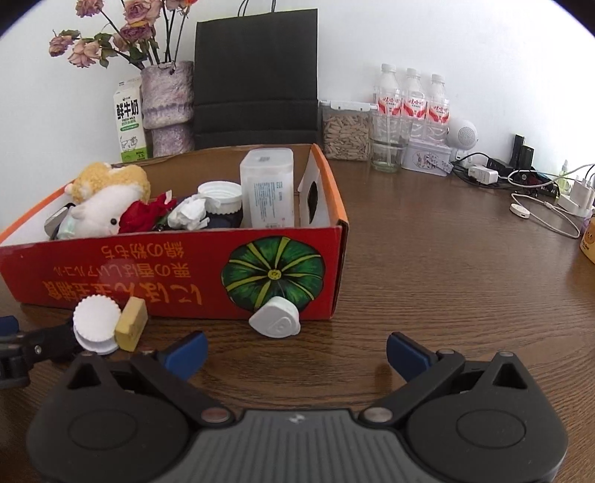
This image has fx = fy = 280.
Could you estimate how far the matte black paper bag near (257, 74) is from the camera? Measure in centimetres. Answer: I'd estimate 43.1 centimetres.
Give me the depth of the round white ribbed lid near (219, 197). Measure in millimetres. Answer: Roughly 209 millimetres.
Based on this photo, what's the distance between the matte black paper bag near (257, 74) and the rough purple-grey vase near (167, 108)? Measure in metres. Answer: Roughly 0.198 metres.
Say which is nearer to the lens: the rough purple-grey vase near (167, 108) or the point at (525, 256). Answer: That would be the point at (525, 256).
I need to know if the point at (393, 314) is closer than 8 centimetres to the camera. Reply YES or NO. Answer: NO
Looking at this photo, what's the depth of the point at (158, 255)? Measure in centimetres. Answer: Depth: 14.3 centimetres.
